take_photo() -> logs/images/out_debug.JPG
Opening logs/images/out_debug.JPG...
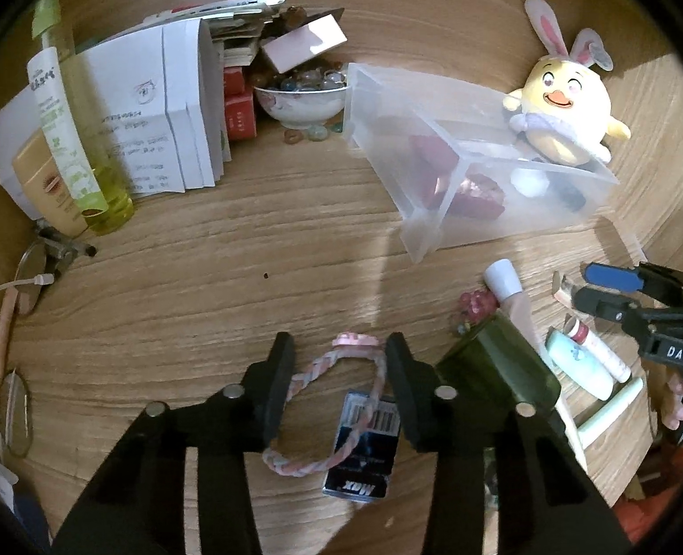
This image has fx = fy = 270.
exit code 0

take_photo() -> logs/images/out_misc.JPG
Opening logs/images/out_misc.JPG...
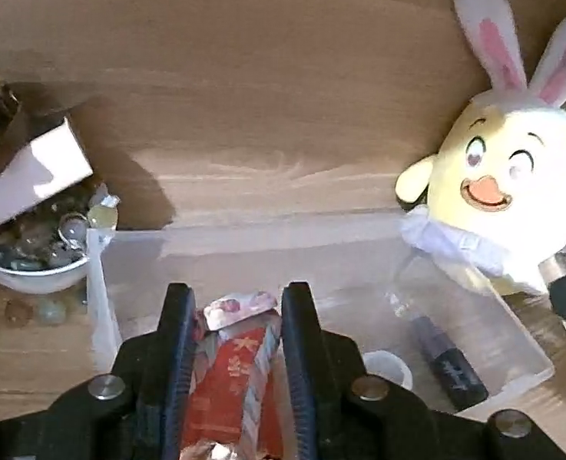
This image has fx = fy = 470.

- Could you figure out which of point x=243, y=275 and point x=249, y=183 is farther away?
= point x=249, y=183
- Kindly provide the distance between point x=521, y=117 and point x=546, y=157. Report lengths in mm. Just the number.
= 39
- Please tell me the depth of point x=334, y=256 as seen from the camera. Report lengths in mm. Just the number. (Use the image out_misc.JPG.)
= 344
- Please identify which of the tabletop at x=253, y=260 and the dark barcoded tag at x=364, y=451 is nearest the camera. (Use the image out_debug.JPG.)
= dark barcoded tag
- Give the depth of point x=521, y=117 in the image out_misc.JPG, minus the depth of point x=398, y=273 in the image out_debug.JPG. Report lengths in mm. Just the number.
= 189
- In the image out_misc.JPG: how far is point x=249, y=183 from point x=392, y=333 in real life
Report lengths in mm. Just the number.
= 173
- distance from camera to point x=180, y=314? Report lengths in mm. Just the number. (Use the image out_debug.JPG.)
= 132
